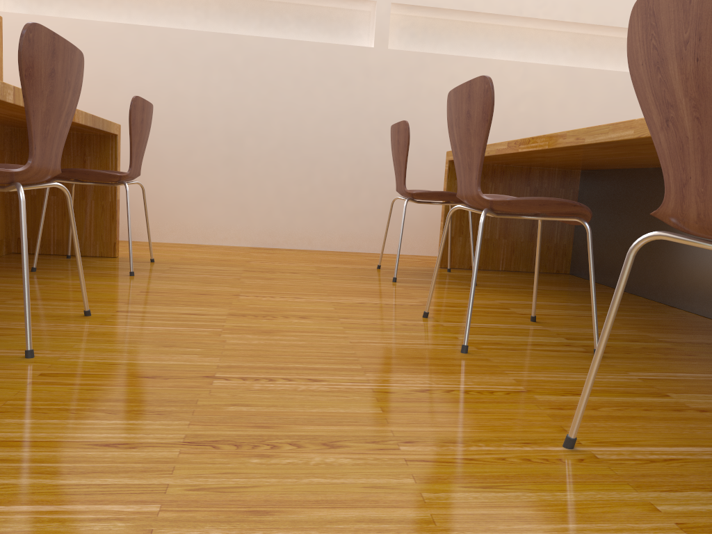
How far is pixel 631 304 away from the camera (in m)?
2.48

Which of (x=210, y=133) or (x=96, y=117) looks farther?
(x=210, y=133)

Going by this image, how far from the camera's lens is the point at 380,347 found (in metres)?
1.55

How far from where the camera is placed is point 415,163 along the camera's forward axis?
3.73m

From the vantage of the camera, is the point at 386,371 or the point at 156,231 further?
the point at 156,231

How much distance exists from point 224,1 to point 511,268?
90.5 inches

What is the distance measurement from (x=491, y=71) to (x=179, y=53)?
1823 mm

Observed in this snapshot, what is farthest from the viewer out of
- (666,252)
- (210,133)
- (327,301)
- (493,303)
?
(210,133)

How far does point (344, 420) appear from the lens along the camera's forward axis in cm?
106

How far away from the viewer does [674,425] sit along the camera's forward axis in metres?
1.13

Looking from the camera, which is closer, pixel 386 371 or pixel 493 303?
pixel 386 371

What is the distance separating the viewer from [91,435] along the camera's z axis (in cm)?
93

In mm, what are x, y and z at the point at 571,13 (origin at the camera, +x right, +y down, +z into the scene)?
(1302, -1533, 3730)

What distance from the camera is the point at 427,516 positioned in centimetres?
76

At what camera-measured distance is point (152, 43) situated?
3.45 metres

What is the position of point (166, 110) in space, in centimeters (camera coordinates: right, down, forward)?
(-108, -89, 351)

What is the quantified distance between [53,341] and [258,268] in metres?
1.43

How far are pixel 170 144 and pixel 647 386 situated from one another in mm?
2923

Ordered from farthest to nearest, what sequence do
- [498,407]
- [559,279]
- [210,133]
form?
[210,133] > [559,279] > [498,407]

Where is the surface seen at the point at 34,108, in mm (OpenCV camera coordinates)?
(-680, -334, 1303)

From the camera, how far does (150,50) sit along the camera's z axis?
345 cm

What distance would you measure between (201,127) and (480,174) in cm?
235

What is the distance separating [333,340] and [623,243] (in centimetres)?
182
